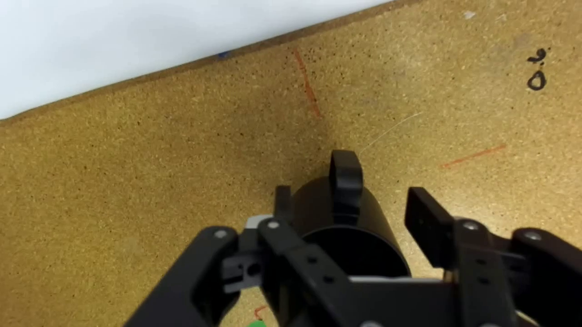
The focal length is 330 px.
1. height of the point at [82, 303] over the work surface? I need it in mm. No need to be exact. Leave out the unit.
0
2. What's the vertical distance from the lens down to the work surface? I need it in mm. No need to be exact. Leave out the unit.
275
